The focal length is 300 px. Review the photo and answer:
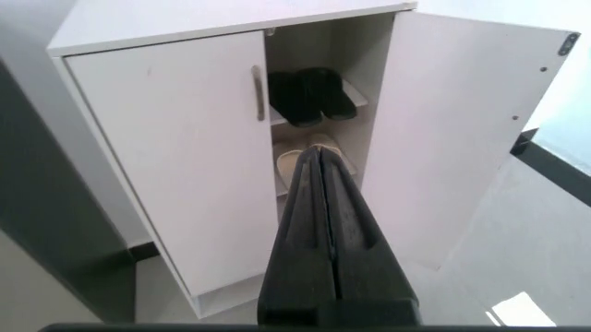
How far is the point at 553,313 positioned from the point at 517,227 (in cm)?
22.8

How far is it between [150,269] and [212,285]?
0.755 feet

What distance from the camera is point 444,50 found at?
1.239ft

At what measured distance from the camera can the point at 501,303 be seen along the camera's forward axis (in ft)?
2.301

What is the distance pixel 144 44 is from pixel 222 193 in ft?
0.737

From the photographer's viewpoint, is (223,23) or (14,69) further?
(14,69)

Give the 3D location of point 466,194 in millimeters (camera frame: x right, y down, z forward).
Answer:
(280, 40, 489)

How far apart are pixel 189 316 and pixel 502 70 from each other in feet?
2.363

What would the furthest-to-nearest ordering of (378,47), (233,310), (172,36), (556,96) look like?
(556,96)
(233,310)
(378,47)
(172,36)

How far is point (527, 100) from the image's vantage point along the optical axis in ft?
1.212

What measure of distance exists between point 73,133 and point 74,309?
0.974ft

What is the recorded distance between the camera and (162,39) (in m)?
0.293

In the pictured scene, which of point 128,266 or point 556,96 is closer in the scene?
point 128,266

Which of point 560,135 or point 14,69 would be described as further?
point 560,135

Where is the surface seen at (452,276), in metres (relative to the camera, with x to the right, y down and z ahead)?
(0.392, 0.265, 0.744)

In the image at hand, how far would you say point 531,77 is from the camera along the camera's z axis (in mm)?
354

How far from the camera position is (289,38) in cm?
54.7

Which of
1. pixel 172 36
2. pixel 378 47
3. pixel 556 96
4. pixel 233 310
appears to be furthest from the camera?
pixel 556 96

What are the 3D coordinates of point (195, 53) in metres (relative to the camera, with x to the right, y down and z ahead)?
(-0.103, -0.121, 0.312)

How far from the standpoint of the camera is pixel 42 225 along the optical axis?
0.422 m

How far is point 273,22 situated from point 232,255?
1.329 ft

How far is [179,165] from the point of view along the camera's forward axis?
39.1 centimetres

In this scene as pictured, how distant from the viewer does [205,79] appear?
33.4 cm
